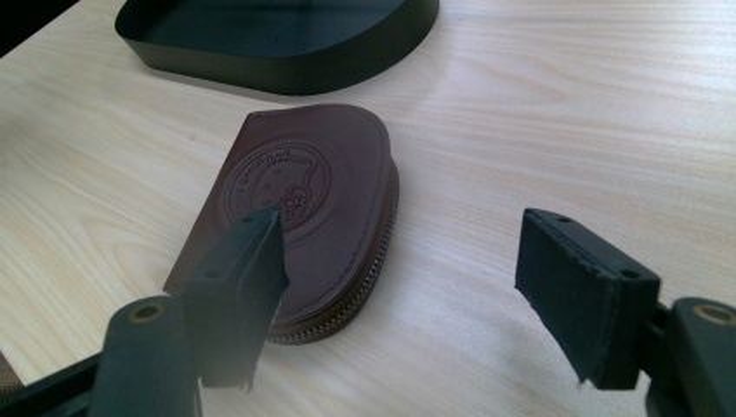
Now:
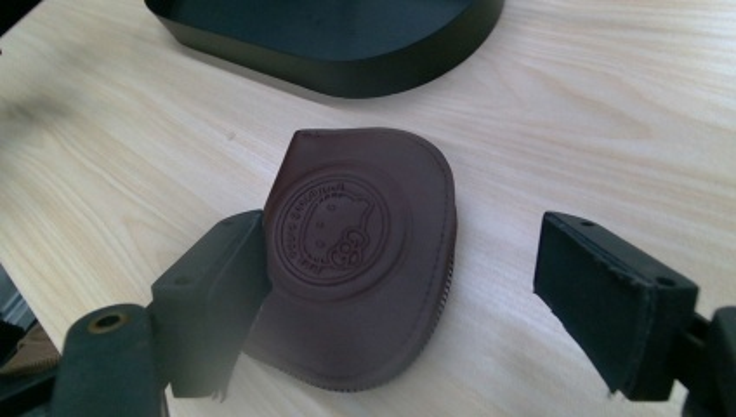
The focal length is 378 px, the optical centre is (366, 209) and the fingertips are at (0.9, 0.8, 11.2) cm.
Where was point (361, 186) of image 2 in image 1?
[305, 150]
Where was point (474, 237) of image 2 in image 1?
[416, 196]
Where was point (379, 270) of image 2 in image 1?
[319, 217]
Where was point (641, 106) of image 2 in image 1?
[556, 78]
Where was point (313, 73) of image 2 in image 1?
[269, 75]
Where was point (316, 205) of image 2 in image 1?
[263, 170]
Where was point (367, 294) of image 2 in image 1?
[308, 239]
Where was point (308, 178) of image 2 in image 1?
[256, 149]
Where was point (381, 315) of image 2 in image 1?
[320, 255]
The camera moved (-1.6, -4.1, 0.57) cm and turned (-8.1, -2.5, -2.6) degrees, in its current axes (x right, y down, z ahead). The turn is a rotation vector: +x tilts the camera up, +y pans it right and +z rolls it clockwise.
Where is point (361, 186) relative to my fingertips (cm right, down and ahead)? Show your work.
In image 1: (305, 150)
Lens distortion: small
Without the rotation = (305, 150) rotated by (8.1, 2.5, 2.6) degrees = (324, 92)
Parallax in y = 92 - 186 = -94 px
Pixels from centre = 92 - 209 = -117 px
Depth = (focal length * move down - pixels from centre * move ahead) / parallax = (378 * (-4.1) - (-117) * 0.57) / (-94) = (-1549.8 - (-66.69)) / (-94) = -1483.11 / (-94) = 15.8 cm
Right of the camera = (x - centre x) * depth / focal length = (361 - 366) * 15.8 / 378 = -0.2 cm
Down from the camera = (y - centre y) * depth / focal length = (186 - 209) * 15.8 / 378 = -1.0 cm
Offset = (right, down, depth) - fingertips = (-0.2, -1.0, 15.8) - (0.9, 0.8, 11.2) = (-1.1, -1.8, 4.6) cm
Would closing now pinch that exact spot? no
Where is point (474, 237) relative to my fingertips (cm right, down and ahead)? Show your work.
In image 1: (416, 196)
Lens distortion: small
Without the rotation = (416, 196) rotated by (8.1, 2.5, 2.6) degrees = (436, 144)
Parallax in y = 144 - 237 = -93 px
Pixels from centre = 144 - 209 = -65 px
Depth = (focal length * move down - pixels from centre * move ahead) / parallax = (378 * (-4.1) - (-65) * 0.57) / (-93) = (-1549.8 - (-37.05)) / (-93) = -1512.75 / (-93) = 16.3 cm
Right of the camera = (x - centre x) * depth / focal length = (474 - 366) * 16.3 / 378 = 4.7 cm
Down from the camera = (y - centre y) * depth / focal length = (237 - 209) * 16.3 / 378 = 1.2 cm
Offset = (right, down, depth) - fingertips = (4.7, 1.2, 16.3) - (0.9, 0.8, 11.2) = (3.8, 0.4, 5.1) cm
Would closing now pinch that exact spot? no
